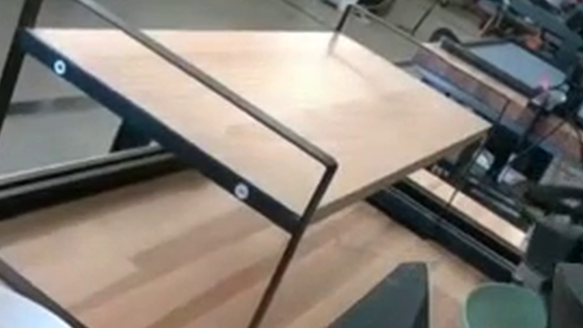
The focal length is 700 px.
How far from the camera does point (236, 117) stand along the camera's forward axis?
44.1cm

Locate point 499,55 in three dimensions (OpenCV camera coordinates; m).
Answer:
(0.652, -0.344, 2.123)

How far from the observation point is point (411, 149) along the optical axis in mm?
526

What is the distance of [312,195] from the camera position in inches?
14.24

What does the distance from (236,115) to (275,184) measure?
0.079 meters

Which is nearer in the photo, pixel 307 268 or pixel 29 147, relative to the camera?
pixel 307 268

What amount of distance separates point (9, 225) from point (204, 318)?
14.5 cm

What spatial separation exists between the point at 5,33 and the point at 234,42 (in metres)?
2.695

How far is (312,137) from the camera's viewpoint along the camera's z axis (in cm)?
46.3

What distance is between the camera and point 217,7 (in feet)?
13.403

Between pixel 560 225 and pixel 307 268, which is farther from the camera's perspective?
pixel 307 268

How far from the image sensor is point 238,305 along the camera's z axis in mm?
535

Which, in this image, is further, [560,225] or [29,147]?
[29,147]

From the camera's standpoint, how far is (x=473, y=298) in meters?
0.616

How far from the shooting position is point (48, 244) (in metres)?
0.518

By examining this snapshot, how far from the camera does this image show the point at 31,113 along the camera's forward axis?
2.495m

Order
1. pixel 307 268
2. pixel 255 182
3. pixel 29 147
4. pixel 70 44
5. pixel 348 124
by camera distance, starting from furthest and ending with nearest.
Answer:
pixel 29 147 > pixel 307 268 > pixel 348 124 > pixel 70 44 > pixel 255 182

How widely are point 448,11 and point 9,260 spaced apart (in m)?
4.151

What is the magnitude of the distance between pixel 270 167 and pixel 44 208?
0.230 m

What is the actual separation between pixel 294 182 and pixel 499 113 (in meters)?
1.475

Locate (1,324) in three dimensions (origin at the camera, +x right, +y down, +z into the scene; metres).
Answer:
(-0.158, 0.090, 0.427)

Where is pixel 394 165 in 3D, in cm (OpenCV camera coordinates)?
(7.2, 0.1, 48.1)

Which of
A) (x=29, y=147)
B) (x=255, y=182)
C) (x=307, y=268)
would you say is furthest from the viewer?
(x=29, y=147)
